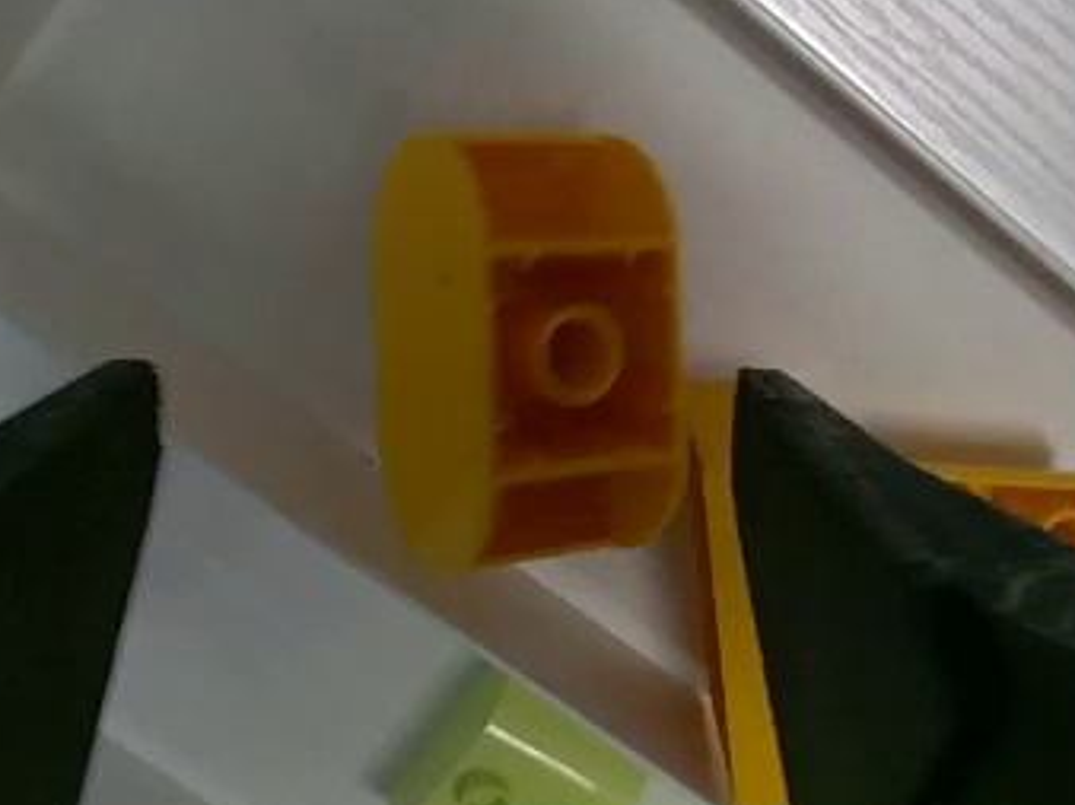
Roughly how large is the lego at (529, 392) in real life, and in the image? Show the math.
Actual span ≈ 5.9 cm
Endpoints: (523, 139), (533, 559)
Span in the image = √((533 - 523)² + (559 - 139)²) = 420 px
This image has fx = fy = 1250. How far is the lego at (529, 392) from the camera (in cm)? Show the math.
Depth = focal length × actual span / span in the image = 1250 × 5.9 / 420 = 17.6 cm
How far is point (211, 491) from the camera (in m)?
0.226
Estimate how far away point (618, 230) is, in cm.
16.9
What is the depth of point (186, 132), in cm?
20.8
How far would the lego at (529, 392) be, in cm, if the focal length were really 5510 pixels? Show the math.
Depth = focal length × actual span / span in the image = 5510 × 5.9 / 420 = 77.4 cm
